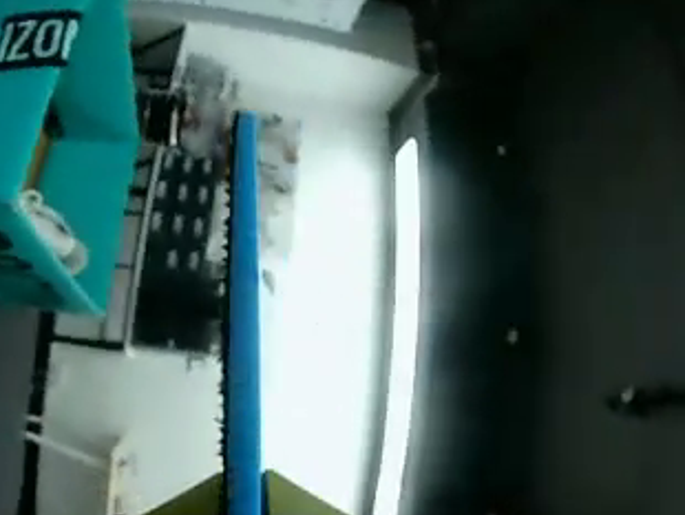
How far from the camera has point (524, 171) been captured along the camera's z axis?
3303mm

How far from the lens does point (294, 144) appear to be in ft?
12.040

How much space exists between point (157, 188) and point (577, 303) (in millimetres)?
2720

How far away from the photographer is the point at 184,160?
2.864m

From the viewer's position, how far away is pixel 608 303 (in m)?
2.436

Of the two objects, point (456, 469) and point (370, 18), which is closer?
point (456, 469)

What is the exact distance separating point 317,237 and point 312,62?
1.401m

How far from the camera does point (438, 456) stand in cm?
308.1

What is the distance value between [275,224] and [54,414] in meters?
2.047

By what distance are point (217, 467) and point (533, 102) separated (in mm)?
3426

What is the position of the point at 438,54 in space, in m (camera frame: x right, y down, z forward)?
(0.860, -1.689, 3.608)

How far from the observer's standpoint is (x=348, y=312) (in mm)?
3418

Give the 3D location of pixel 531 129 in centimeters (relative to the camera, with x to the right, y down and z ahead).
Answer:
(144.4, -96.3, 322.6)

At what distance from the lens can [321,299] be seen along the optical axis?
3360 mm

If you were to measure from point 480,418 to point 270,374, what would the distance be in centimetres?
159.5

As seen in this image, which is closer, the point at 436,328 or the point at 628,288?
the point at 628,288

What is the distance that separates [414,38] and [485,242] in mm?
1792

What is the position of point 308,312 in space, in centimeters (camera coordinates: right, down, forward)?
(-24.0, 39.1, 329.2)

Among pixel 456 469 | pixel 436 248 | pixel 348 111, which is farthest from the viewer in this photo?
pixel 348 111

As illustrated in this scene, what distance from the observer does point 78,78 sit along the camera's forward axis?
49.6 cm

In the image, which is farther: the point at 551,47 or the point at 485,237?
the point at 485,237

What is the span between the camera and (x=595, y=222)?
2.609 metres

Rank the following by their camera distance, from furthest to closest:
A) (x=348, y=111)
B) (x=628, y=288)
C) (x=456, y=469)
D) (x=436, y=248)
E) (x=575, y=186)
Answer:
(x=348, y=111) > (x=436, y=248) > (x=456, y=469) > (x=575, y=186) > (x=628, y=288)
